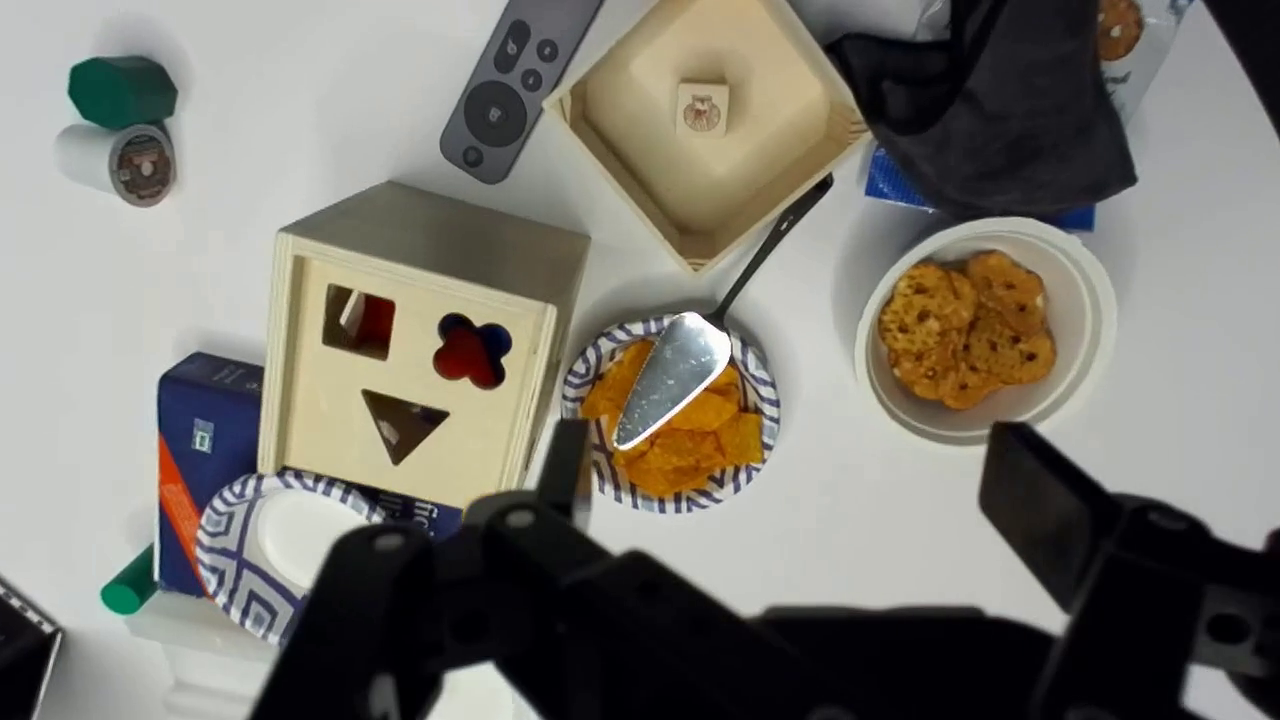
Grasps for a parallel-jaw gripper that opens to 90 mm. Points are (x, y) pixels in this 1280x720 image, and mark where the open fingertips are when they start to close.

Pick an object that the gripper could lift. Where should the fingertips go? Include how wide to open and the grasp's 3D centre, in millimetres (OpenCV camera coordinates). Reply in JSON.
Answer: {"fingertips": [[44, 105], [188, 163]], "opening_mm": 89, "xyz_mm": [-327, -142, 456]}

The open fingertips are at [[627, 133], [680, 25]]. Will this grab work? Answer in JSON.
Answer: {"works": false, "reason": "misses"}

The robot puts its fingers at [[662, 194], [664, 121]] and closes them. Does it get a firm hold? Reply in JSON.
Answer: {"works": false, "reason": "finger_hits_object"}

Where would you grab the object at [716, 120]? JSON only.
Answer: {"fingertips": [[661, 108], [743, 108]]}

